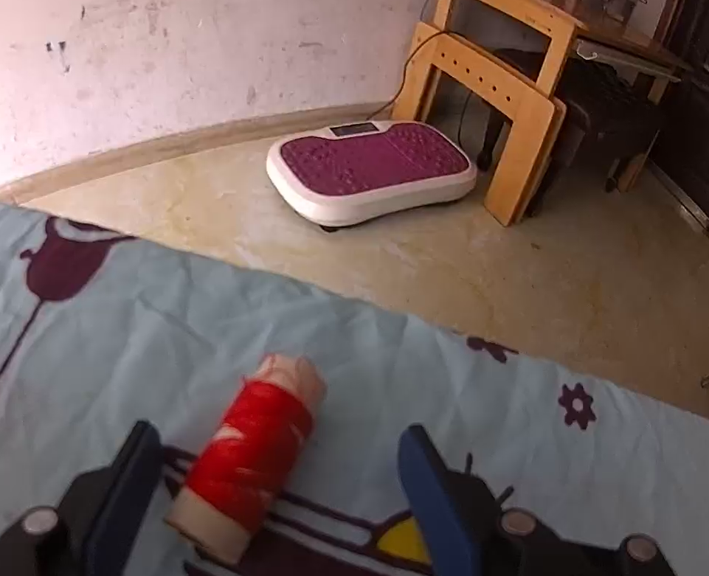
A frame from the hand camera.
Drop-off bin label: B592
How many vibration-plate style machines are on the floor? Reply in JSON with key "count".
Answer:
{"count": 1}
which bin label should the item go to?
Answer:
B592
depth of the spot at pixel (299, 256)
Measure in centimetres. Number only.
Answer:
120
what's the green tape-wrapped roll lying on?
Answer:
The wrapped roll is red, not green; it's on the light blue printed fabric
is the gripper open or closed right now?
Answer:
Open
